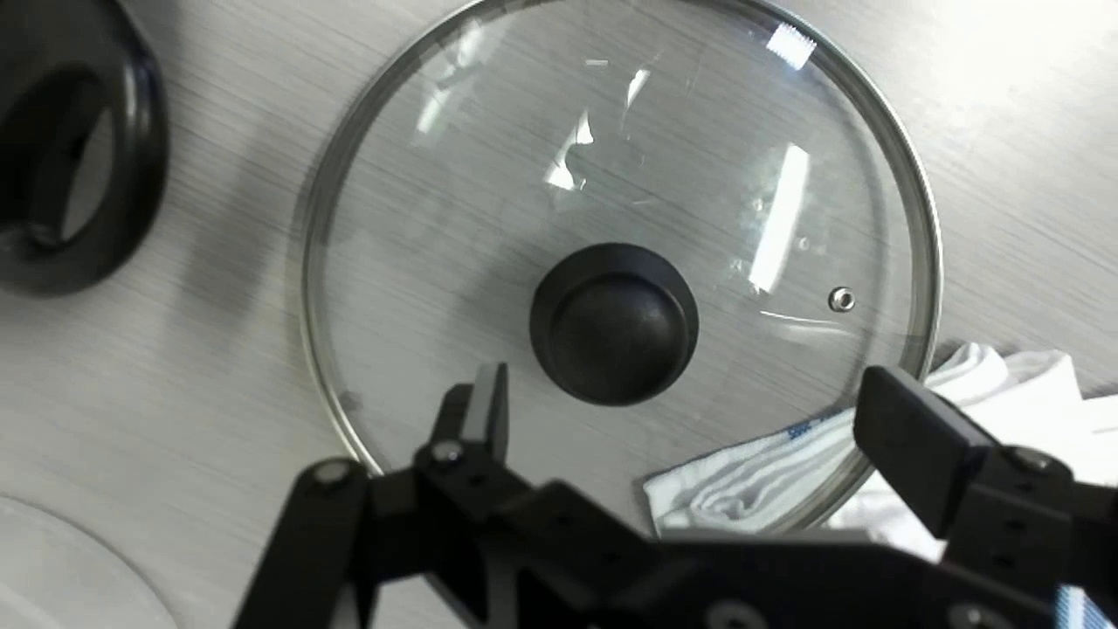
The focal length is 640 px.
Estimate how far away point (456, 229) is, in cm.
25.6
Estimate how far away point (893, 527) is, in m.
0.263
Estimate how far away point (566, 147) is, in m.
0.247
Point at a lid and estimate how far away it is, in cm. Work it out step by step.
Pixel: (623, 215)
Edges: (304, 262), (939, 262)
Apparent span = 939 - 304 = 635 px
Physical span ≈ 25.4 cm
Depth = focal length × physical span / apparent span = 640 × 25.4 / 635 = 25.6 cm
